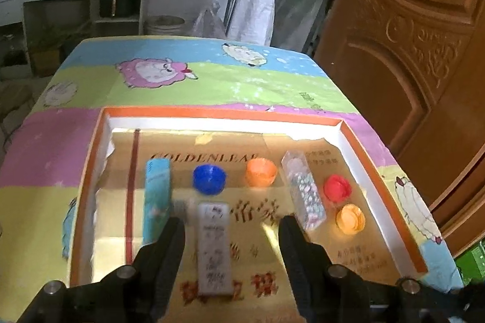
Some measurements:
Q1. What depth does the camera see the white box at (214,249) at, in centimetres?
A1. 18.1

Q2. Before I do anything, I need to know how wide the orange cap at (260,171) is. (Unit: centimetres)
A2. 3.0

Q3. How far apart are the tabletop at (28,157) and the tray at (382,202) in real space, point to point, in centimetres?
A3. 38.9

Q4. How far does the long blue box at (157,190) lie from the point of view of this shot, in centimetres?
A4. 20.3

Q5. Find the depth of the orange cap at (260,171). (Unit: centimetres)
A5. 24.5

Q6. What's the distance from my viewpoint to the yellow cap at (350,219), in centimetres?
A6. 22.8

